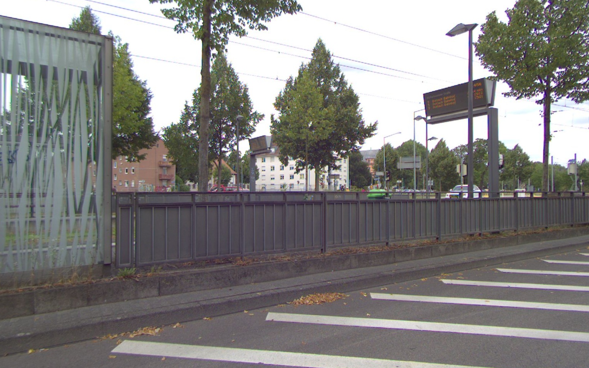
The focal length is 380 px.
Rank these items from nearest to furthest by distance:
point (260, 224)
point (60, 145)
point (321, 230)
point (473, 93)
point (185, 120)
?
point (60, 145)
point (260, 224)
point (321, 230)
point (473, 93)
point (185, 120)

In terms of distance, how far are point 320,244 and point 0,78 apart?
14.8ft

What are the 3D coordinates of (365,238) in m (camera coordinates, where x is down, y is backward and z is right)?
(0.89, -6.46, 1.19)

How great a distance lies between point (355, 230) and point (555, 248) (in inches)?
210

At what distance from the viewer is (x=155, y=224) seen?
179 inches

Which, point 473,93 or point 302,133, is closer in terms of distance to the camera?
point 473,93

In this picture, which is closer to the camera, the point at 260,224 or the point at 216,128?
the point at 260,224

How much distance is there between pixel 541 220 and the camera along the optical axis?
9.91 metres

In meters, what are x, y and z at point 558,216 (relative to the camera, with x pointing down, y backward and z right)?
(0.82, -10.39, 6.98)

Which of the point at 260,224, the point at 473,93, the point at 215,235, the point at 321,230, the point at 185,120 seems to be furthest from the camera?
the point at 185,120

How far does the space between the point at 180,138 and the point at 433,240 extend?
909 inches

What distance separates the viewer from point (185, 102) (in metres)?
29.1

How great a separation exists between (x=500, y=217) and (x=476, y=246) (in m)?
1.45

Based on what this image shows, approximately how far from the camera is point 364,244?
655 cm

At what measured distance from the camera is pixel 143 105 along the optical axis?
24.7 m

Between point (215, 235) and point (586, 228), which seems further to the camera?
point (586, 228)

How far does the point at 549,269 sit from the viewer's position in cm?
670

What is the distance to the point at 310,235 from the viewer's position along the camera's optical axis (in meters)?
5.92

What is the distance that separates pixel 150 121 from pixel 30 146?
904 inches

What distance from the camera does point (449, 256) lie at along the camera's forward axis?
7022 millimetres

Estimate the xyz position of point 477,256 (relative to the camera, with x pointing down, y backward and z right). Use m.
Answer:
(1.28, -7.10, 3.34)

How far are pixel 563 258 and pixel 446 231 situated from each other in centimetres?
236

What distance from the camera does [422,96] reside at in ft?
33.7
